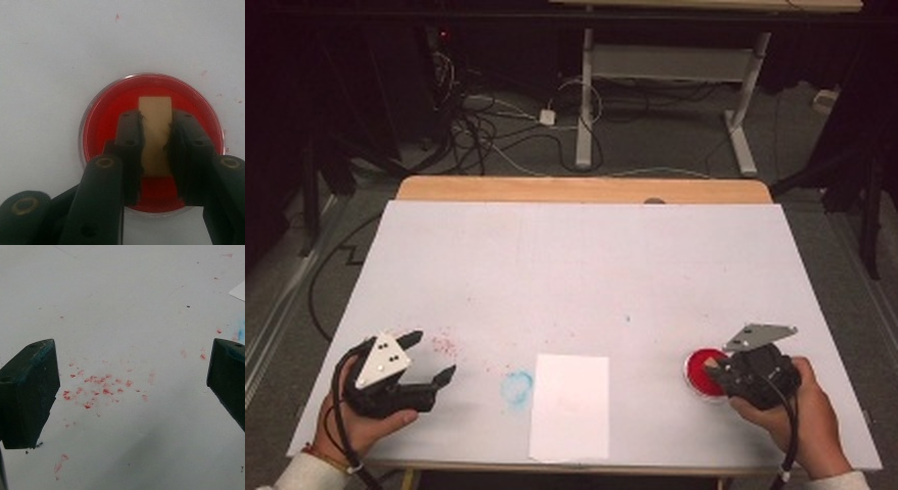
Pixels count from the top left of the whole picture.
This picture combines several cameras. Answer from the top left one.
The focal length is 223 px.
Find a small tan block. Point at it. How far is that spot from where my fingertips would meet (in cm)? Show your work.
Where the fingertips would meet: at (154, 135), depth ~ 11.2 cm
Small tan block: at (155, 134), depth ~ 10.1 cm
Ahead = object depth - fingertip depth = 10.1 - 11.2 = -1.1 cm
Right of the fingertips ~ 0.0 cm
Down from the fingertips ~ -0.1 cm
Total distance = sqrt(ahead**2 + right**2 + down**2) = sqrt((-1.1)**2 + 0.0**2 + (-0.1)**2) = 1.1 cm
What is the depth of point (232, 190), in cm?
6.0
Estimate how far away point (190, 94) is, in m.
0.131
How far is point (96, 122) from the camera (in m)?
0.120
